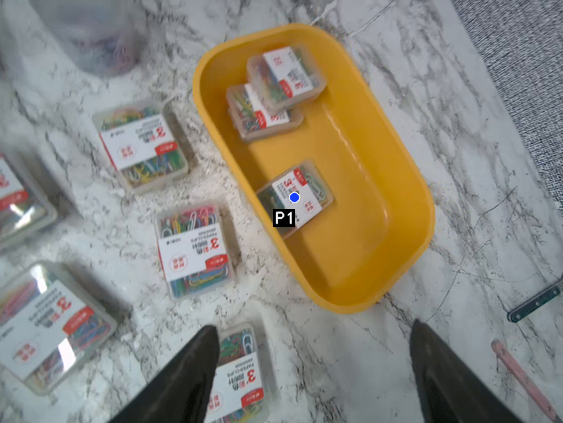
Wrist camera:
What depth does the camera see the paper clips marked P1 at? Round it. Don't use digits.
Twenty-five centimetres

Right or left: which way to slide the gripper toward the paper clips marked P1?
Left

